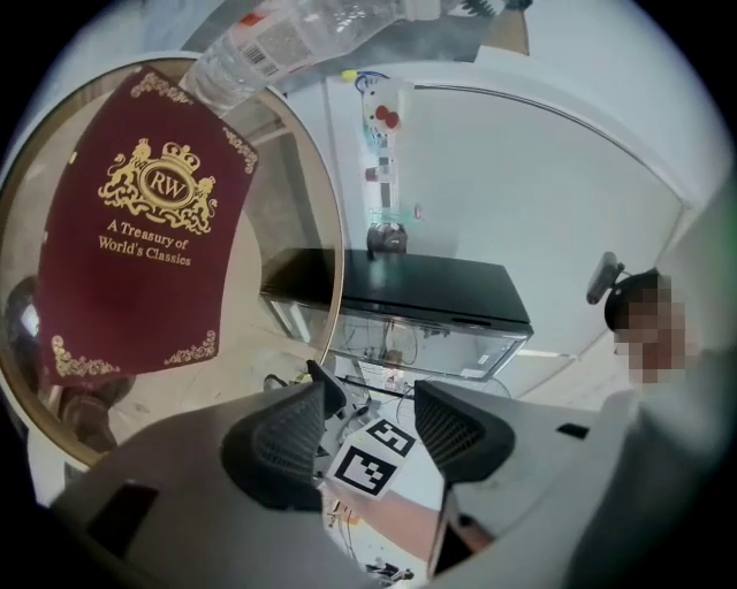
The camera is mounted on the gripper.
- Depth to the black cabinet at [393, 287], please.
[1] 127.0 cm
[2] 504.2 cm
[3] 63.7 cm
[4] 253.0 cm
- [3]
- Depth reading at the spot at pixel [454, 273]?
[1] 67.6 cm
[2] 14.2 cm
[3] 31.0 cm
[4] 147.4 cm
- [1]
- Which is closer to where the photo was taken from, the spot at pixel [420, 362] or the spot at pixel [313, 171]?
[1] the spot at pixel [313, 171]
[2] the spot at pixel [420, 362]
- [1]
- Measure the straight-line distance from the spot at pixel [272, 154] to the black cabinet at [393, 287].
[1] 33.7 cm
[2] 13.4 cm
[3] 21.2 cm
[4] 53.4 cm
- [4]
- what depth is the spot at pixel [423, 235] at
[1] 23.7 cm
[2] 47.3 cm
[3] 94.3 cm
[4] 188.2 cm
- [3]
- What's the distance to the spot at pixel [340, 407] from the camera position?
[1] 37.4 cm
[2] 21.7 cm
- [2]
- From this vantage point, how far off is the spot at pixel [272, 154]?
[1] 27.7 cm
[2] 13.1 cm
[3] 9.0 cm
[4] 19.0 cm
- [1]
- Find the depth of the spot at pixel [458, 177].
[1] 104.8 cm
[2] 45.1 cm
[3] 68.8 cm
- [3]
